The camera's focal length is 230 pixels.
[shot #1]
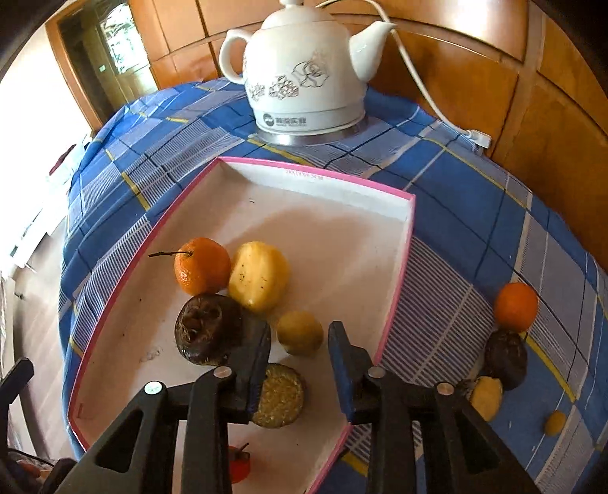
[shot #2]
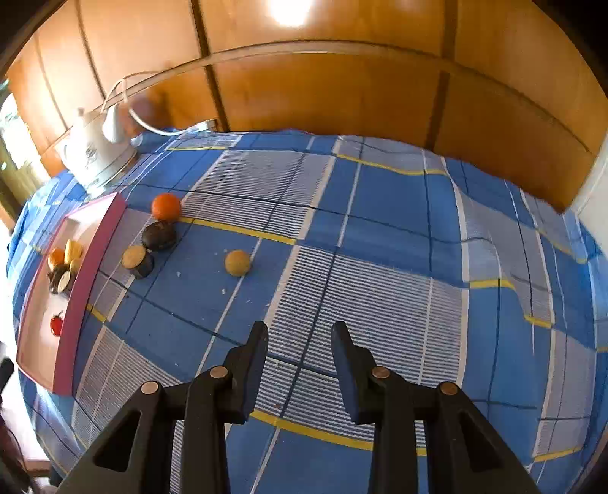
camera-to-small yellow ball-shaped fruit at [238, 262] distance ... 8 inches
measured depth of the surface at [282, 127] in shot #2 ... 15 inches
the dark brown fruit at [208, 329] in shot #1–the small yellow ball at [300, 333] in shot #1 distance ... 2 inches
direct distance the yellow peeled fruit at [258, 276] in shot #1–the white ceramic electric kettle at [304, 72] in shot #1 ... 8 inches
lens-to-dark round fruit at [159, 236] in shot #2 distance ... 9 inches
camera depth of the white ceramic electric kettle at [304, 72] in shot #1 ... 7 inches
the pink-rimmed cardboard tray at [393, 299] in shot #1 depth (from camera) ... 5 inches
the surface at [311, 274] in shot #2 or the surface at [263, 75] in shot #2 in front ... the surface at [311, 274] in shot #2
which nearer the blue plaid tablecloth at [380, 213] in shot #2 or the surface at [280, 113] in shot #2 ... the blue plaid tablecloth at [380, 213] in shot #2
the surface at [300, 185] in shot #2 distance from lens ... 11 inches
